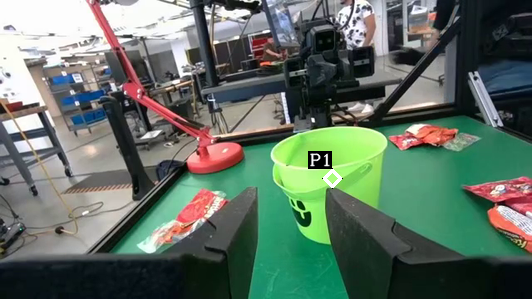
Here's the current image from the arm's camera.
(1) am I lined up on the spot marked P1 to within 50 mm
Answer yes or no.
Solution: no
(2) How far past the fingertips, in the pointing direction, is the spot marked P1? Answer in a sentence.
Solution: Counting only the direction the gripper points, the spot marked P1 is ahead of the jaw tips by 164 mm.
